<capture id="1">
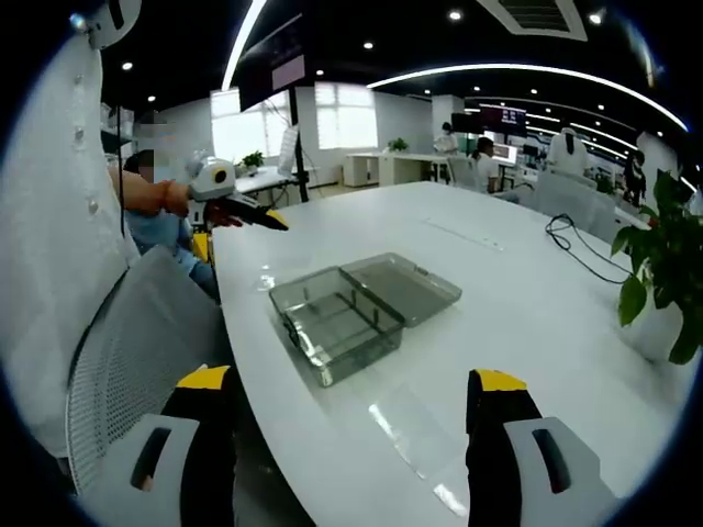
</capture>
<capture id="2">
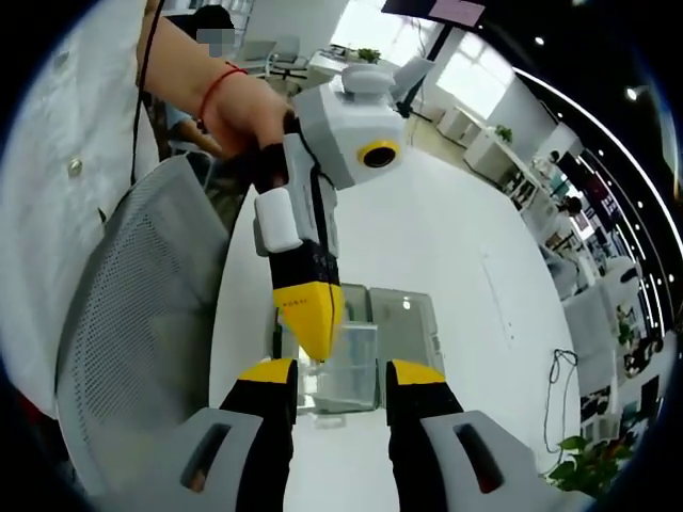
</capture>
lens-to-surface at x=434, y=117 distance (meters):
4.0
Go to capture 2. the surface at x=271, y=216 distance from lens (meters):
0.1
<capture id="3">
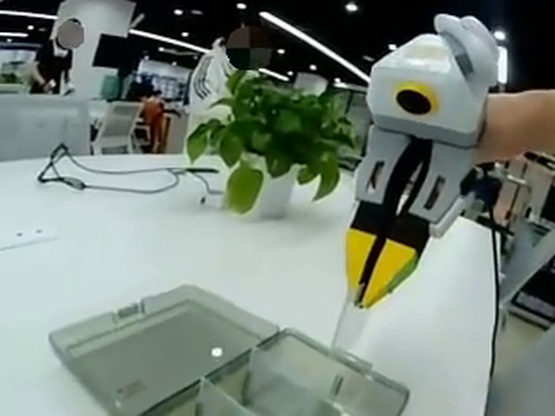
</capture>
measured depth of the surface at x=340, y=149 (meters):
0.7
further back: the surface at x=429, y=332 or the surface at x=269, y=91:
surface at x=269, y=91
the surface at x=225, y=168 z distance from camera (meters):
1.2
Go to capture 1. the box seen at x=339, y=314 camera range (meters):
0.3
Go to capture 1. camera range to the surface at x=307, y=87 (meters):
4.0
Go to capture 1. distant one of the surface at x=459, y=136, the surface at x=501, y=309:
surface at x=459, y=136
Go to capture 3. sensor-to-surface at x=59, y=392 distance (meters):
0.2
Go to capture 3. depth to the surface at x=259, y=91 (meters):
0.7
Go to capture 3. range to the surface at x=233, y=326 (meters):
0.3
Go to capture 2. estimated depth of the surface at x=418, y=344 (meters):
0.3
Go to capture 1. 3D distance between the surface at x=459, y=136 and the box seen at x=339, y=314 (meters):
4.3
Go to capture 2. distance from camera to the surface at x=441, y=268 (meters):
0.4
